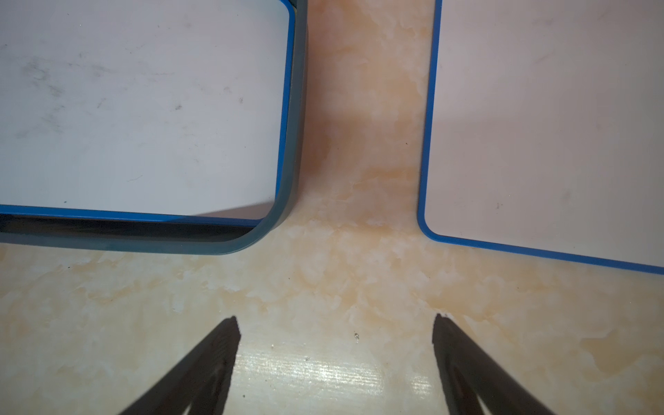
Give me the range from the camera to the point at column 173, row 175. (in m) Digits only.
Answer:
0.211
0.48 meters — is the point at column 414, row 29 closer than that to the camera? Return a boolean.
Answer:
True
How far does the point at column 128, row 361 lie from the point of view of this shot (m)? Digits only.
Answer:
0.226
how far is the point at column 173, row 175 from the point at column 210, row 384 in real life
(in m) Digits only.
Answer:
0.183
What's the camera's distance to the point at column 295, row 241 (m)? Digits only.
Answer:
0.224
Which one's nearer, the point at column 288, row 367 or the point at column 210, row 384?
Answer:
point at column 210, row 384
